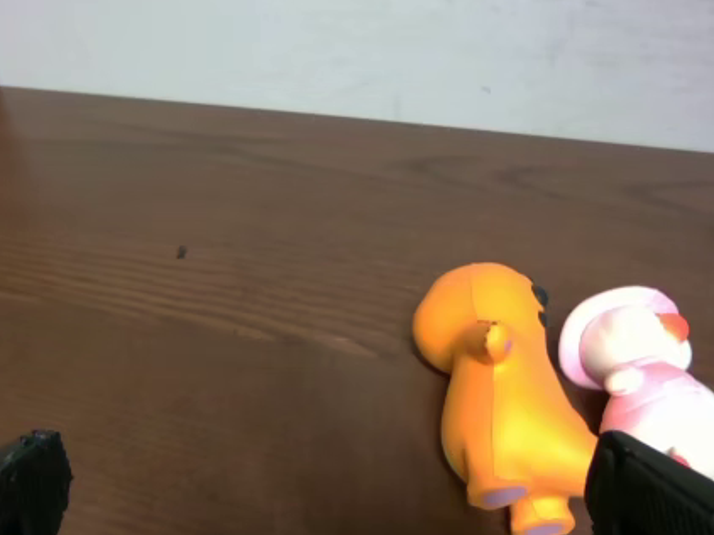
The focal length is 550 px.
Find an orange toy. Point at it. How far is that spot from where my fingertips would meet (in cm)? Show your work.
Where the fingertips would meet: pixel (314, 461), depth ≈ 9.5 cm
Orange toy: pixel (520, 442), depth ≈ 22.3 cm
Ahead = object depth - fingertip depth = 22.3 - 9.5 = 12.8 cm
Right of the fingertips ≈ 8.3 cm
Down from the fingertips ≈ 3.8 cm
Total distance = √(ahead² + right² + down²) = √(12.8² + 8.3² + 3.8²) = 15.7 cm
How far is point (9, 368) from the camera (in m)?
0.315
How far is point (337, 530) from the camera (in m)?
0.243
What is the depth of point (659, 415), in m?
0.241
